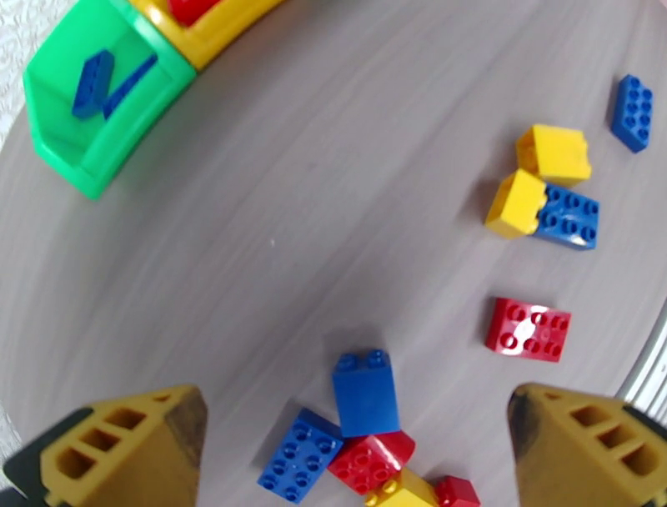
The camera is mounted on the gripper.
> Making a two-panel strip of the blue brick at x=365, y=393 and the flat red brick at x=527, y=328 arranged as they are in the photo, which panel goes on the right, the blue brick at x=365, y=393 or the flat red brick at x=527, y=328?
the flat red brick
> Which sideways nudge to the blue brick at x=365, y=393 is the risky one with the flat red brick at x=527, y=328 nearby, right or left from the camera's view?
right
